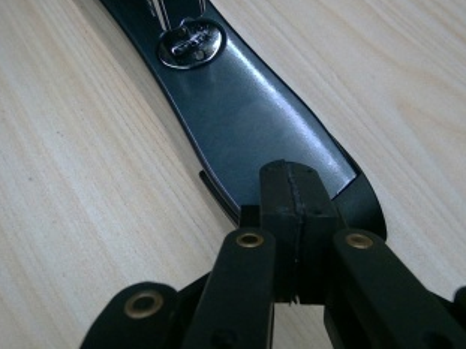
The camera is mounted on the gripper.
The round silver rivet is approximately 0.028 m in width.
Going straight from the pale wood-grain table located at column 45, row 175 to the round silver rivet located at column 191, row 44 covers 0.079 m.
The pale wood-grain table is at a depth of 0.129 m.
